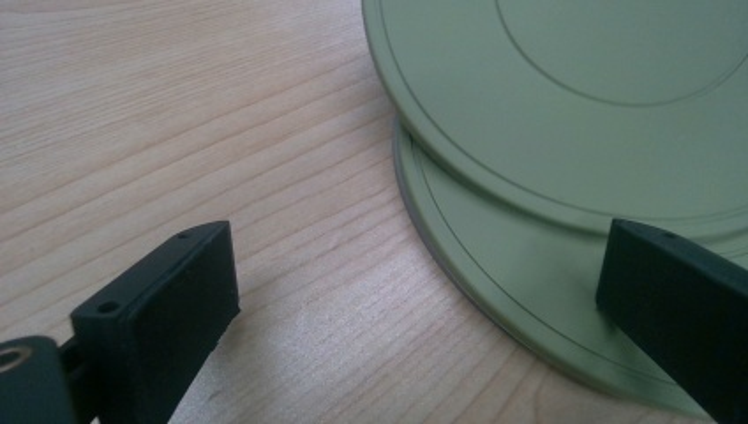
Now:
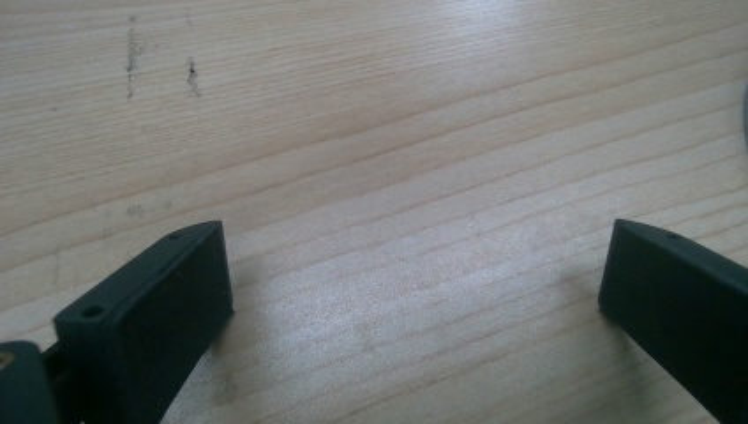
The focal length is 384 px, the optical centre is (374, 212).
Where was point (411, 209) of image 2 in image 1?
[62, 279]
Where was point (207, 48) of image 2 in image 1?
out of view
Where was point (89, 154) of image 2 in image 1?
out of view
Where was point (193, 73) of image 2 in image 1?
out of view
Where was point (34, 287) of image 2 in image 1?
out of view
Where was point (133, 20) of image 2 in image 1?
out of view
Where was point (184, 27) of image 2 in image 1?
out of view
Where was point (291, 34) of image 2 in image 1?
out of view
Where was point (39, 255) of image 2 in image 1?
out of view
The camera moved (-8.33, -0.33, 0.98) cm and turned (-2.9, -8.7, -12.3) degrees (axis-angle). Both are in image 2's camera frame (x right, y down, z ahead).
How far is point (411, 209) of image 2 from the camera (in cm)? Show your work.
Match in image 1: (62, 279)
Lens distortion: small
Corrected for the turn = (62, 279) rotated by (2.9, 8.7, 12.3) degrees = (145, 199)
Shift in x = 145 - 411 = -266 px
Pixels from centre = 145 - 374 = -229 px
Depth = (focal length * move right - pixels from centre * move ahead) / shift = (384 * (-8.33) - (-229) * 0.98) / (-266) = (-3198.72 - (-224.42)) / (-266) = -2974.3 / (-266) = 11.2 cm
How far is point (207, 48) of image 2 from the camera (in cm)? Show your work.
Match in image 1: out of view, so can't triangulate
Depth ~ 13.8 cm
